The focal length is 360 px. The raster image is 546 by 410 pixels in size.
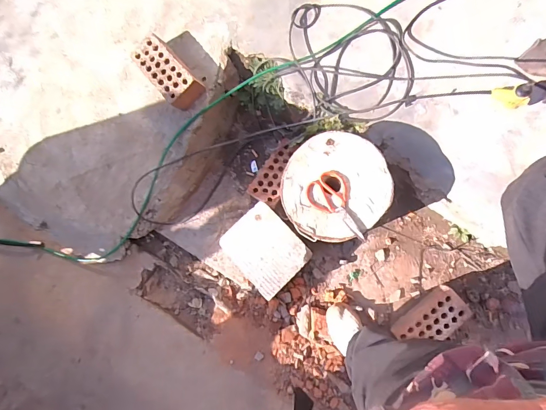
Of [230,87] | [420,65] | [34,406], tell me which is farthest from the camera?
[34,406]

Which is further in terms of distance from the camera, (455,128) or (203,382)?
(203,382)

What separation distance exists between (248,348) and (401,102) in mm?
941

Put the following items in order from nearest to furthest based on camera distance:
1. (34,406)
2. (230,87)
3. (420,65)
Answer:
(420,65) → (230,87) → (34,406)

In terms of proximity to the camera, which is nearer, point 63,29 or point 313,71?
point 313,71

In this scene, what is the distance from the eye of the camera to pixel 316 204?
94.8 cm

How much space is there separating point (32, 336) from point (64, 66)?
98.7 centimetres

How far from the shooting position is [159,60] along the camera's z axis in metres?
1.088

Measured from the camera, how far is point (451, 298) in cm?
112.7

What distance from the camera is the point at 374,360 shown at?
2.631 ft

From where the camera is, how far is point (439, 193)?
3.634 ft

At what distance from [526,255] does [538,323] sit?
7.51 inches

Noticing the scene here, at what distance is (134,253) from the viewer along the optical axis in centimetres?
129.9

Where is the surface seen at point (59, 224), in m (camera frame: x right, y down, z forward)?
(-0.780, 0.070, 1.302)

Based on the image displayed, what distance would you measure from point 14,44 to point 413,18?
133.2 centimetres

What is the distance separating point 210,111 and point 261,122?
0.213 metres

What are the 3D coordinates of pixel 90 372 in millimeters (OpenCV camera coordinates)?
(-648, 597, 1270)

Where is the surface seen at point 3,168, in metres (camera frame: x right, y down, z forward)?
(-0.977, -0.131, 1.294)

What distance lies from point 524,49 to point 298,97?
0.653 m

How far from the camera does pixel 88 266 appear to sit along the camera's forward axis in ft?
4.280

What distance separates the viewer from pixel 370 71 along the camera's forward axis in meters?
1.073

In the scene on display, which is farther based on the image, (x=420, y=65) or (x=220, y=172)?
(x=220, y=172)

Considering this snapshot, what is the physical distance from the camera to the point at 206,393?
1.237m
